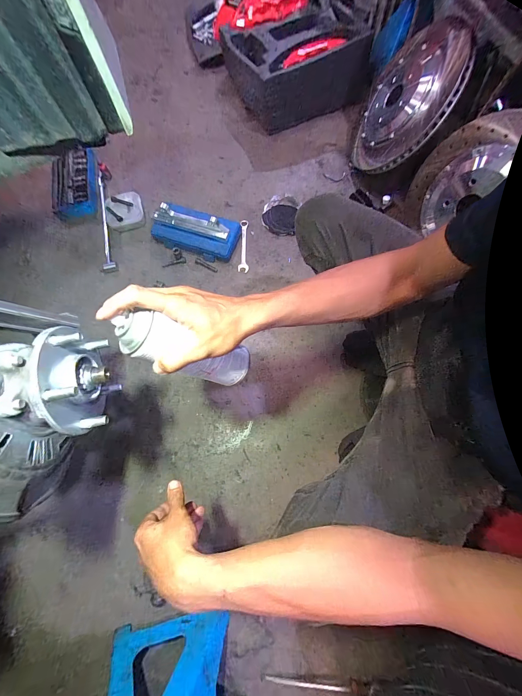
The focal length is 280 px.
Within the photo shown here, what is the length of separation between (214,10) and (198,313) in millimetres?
1673

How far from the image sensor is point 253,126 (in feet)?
3.361

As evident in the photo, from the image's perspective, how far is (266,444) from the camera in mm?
727

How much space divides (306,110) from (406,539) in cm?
133.9

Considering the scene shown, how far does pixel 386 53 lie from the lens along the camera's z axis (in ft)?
3.274

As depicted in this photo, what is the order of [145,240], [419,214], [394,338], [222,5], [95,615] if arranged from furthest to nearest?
1. [222,5]
2. [145,240]
3. [419,214]
4. [95,615]
5. [394,338]

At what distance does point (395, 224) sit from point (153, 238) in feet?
2.354

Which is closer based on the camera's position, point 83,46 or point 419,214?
point 83,46

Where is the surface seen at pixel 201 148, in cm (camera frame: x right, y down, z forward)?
(-21.4, -71.3, 99.9)

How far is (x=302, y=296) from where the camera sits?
346 mm

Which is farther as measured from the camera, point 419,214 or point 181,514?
point 419,214

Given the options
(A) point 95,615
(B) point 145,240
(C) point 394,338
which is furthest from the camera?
(B) point 145,240

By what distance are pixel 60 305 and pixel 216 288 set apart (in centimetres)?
49.0

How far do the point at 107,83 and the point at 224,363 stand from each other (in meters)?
0.437

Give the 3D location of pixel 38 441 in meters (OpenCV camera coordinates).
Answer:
(-0.268, 0.113, 0.336)

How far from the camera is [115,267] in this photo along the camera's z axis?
0.873m

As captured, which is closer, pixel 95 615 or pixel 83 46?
pixel 83 46

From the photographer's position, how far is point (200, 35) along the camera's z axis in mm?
1122

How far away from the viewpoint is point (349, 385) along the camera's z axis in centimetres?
74.8

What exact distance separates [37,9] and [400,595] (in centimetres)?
74.9

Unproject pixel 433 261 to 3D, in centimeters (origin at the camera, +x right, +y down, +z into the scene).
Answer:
(20.8, -10.4, 33.6)

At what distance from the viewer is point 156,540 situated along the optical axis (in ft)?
1.062

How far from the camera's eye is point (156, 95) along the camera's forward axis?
1.096 m
